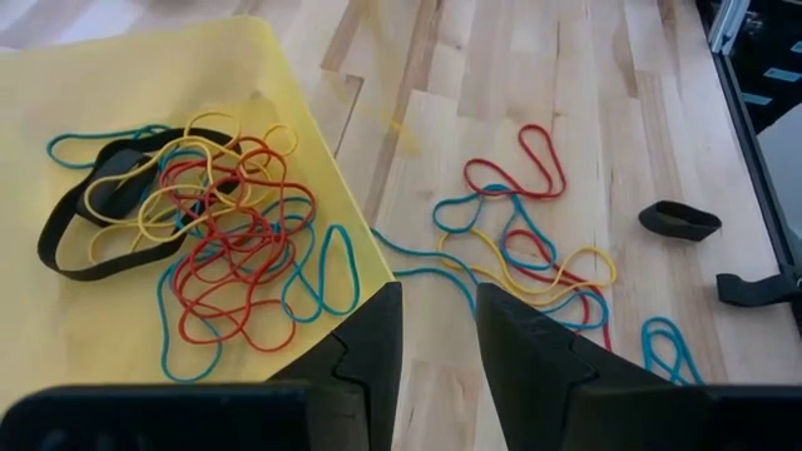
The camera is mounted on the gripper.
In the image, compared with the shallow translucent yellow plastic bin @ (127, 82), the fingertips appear lower.
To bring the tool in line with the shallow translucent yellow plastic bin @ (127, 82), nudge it left.
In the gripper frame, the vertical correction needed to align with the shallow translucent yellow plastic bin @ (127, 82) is 0.06 metres up.
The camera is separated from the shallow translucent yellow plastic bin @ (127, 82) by 0.30 metres.
